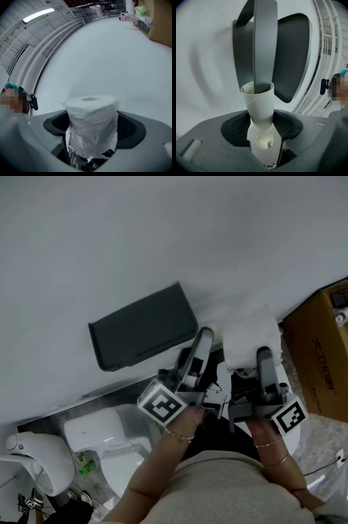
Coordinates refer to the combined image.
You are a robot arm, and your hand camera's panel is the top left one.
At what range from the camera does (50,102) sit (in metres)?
0.482

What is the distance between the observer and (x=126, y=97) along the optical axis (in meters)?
0.185

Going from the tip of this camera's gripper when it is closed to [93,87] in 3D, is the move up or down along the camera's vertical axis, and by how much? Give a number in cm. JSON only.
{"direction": "up", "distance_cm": 4.4}

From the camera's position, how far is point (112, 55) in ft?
0.969

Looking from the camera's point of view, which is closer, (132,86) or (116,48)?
(132,86)

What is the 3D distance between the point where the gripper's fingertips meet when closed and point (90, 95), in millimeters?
177

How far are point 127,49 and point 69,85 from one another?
51.4 cm

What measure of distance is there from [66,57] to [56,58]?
50.9 cm

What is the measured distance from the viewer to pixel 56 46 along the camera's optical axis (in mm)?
1262

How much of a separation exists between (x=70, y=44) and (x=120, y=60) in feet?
3.569

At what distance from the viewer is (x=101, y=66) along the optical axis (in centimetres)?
30.9

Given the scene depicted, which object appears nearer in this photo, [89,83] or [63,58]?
[89,83]

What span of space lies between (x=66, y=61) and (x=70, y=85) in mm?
370

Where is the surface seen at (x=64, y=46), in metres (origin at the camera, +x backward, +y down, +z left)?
(-1.047, -0.968, 0.552)

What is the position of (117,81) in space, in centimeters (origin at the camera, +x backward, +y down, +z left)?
(-23.0, -2.5, -16.2)

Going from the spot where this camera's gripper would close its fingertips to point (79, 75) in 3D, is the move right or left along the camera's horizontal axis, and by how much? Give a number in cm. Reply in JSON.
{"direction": "left", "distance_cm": 5.6}

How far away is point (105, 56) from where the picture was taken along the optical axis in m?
0.321

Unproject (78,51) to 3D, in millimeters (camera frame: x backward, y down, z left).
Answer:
(-548, -408, 103)

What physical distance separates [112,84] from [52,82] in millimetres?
666

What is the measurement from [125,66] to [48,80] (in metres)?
0.923

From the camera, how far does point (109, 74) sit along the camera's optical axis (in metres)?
0.262

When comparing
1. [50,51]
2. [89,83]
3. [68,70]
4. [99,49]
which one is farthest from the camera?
[50,51]

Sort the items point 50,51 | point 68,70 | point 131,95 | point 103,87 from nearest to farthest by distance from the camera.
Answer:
1. point 131,95
2. point 103,87
3. point 68,70
4. point 50,51

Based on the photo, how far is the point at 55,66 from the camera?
0.762 meters

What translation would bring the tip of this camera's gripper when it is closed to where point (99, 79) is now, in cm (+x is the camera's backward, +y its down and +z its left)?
(-18.0, -9.3, -7.2)

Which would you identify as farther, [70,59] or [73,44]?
[73,44]

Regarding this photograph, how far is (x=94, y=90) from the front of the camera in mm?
278
